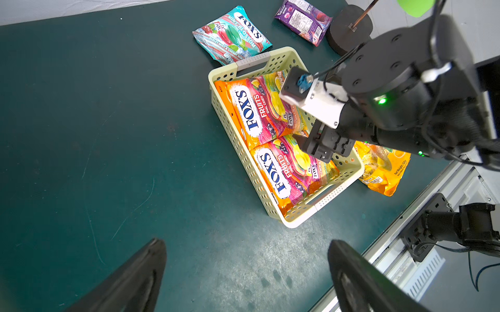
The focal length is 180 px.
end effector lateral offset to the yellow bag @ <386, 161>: 32.2 cm to the right
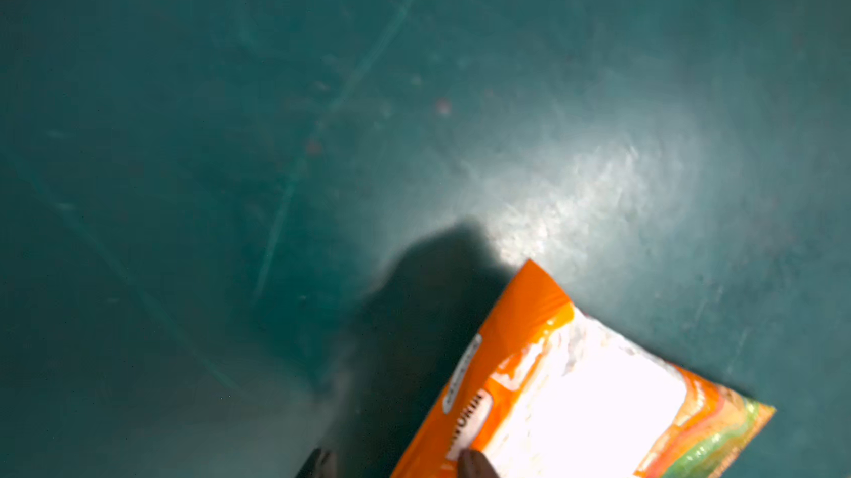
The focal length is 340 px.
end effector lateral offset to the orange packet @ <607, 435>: 7.1 cm to the right
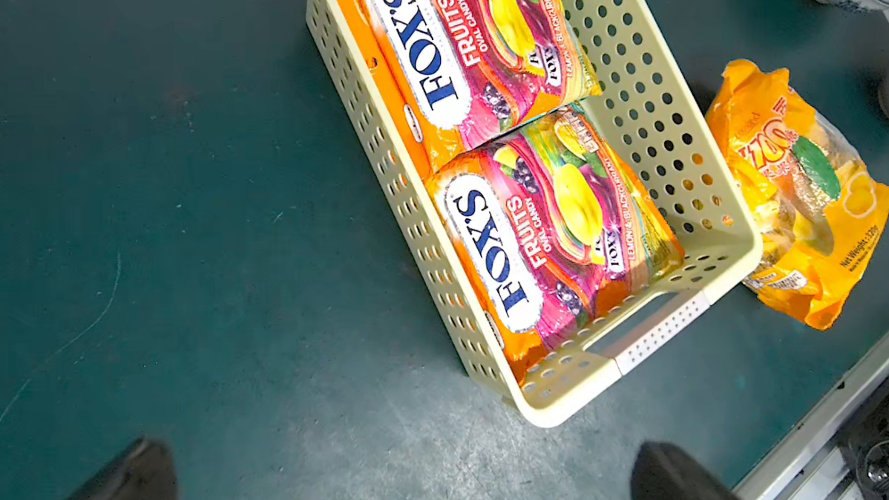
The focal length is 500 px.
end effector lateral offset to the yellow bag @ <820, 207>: 32.6 cm to the right
